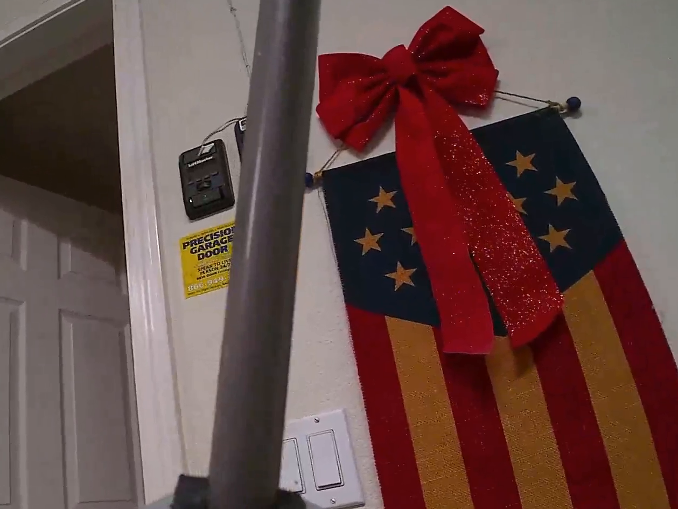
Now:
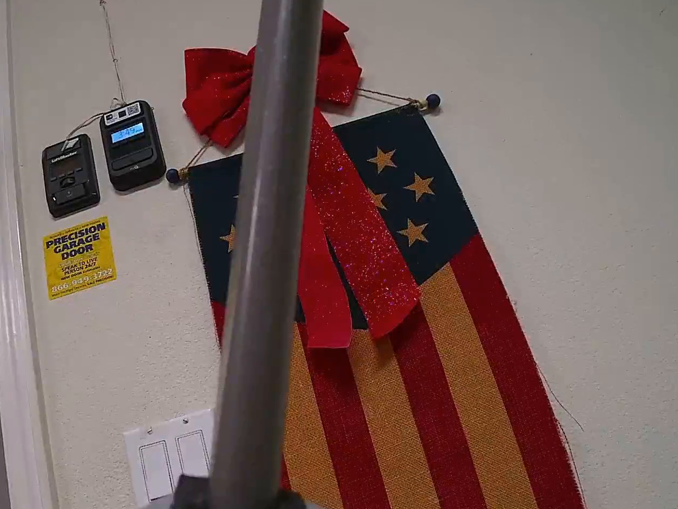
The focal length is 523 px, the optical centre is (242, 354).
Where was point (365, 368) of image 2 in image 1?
[504, 376]
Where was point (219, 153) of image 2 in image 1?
[353, 157]
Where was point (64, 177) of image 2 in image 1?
[201, 181]
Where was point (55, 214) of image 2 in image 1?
[192, 216]
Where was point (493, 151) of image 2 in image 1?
[635, 158]
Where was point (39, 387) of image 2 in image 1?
[170, 380]
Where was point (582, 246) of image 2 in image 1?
out of view
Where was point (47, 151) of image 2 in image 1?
[183, 156]
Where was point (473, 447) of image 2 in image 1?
[614, 462]
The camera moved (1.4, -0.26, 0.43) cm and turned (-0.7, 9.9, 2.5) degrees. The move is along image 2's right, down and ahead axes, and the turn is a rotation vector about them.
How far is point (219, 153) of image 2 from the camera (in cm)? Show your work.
Match in image 1: (353, 157)
Lens distortion: small
Corrected for the turn = (353, 157) rotated by (0.7, -9.9, -2.5) degrees = (253, 151)
Disparity in x = 253 − 219 = 34 px
Pixels from centre = 253 − 242 = 11 px
Depth = (focal length × move right − pixels from centre × move ahead) / disparity = (523 × 1.4 − 11 × 0.43) / 34 = (732.2 − 4.73) / 34 = 727.47 / 34 = 21.4 cm
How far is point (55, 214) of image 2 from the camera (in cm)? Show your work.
Match in image 1: (192, 216)
Lens distortion: small
Corrected for the turn = (192, 216) rotated by (0.7, -9.9, -2.5) degrees = (92, 209)
Disparity in x = 92 − 55 = 37 px
Pixels from centre = 92 − 242 = -150 px
Depth = (focal length × move right − pixels from centre × move ahead) / disparity = (523 × 1.4 − (-150) × 0.43) / 37 = (732.2 − (-64.5)) / 37 = 796.7 / 37 = 21.5 cm
